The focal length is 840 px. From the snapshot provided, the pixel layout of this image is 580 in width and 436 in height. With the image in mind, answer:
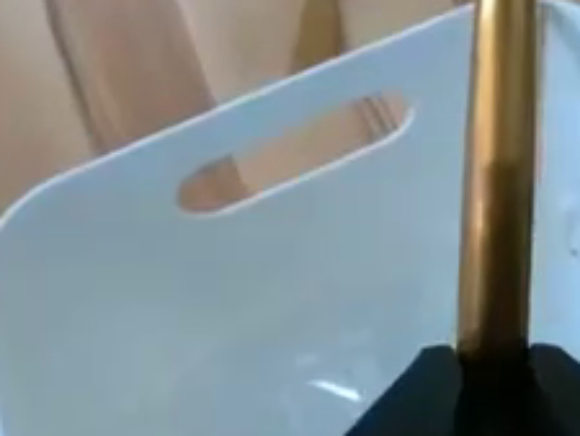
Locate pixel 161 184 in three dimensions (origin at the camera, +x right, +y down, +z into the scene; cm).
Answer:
(-2.5, -0.7, 17.8)

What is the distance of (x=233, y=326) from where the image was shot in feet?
0.73

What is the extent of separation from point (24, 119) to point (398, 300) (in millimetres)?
139

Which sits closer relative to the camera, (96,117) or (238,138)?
(238,138)

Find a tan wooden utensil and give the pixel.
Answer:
[498,55]

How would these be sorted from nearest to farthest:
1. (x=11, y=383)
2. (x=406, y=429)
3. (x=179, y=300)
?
(x=406, y=429), (x=11, y=383), (x=179, y=300)

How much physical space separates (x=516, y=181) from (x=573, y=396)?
0.082 ft

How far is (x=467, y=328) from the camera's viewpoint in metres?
0.10

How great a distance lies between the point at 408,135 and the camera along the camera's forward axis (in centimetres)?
19.6

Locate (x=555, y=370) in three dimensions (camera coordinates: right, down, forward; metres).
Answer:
(0.030, 0.017, 0.091)

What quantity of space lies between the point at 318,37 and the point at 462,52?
0.339 ft

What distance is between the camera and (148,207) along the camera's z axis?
181 mm

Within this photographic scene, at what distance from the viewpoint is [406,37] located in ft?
0.57

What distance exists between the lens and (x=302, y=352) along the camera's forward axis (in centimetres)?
22.6

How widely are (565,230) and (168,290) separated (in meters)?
0.11

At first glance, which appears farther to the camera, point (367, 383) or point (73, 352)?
point (367, 383)

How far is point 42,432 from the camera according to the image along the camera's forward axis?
165mm

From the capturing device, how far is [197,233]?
0.20 metres
